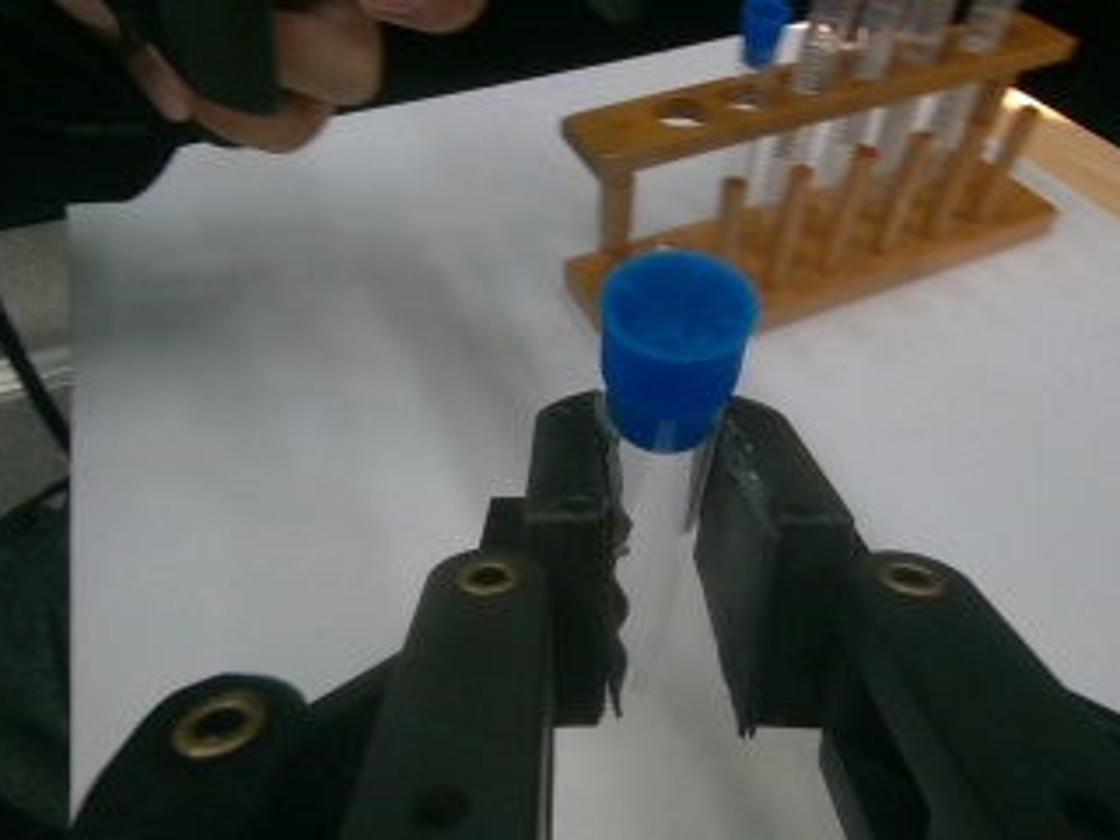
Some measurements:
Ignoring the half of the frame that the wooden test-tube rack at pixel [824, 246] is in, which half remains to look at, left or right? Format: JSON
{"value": "left"}
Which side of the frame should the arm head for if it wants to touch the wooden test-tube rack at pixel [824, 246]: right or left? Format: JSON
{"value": "right"}
